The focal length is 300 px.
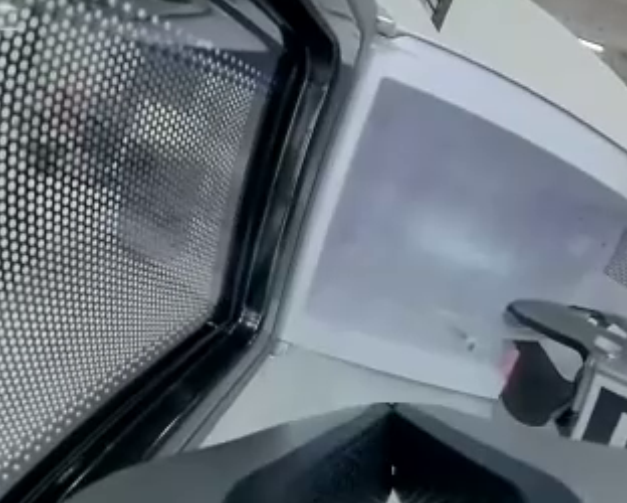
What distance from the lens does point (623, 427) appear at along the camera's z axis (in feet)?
0.257

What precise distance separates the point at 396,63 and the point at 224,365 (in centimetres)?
19.7

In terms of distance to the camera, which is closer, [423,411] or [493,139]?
[423,411]

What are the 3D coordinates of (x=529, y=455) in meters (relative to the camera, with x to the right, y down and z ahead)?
(0.051, 0.053, 0.054)

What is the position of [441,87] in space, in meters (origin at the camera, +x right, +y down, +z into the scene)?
(0.073, -0.102, 0.161)

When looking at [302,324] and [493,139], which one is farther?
[302,324]

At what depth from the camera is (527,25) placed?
2.035m

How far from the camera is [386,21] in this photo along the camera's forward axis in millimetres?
146

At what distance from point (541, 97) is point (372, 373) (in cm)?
24.5

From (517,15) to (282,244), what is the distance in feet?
11.686

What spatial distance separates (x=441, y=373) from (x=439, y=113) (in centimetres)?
20.3

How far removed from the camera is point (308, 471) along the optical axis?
66mm

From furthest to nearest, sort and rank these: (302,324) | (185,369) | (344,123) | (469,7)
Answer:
(469,7) → (302,324) → (344,123) → (185,369)

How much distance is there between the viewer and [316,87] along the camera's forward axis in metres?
0.135

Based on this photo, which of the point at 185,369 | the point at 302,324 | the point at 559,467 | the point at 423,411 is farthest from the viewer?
the point at 302,324

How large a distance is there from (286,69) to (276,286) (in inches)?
4.64

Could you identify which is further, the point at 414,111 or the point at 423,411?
the point at 414,111

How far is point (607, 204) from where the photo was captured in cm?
17.6

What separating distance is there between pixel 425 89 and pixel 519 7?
11.674 feet

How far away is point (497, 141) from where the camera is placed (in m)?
0.175

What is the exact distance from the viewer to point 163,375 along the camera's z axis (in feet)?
0.422

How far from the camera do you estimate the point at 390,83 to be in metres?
0.170

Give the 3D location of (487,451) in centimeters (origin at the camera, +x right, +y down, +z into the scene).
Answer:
(4.2, 5.3, 6.1)
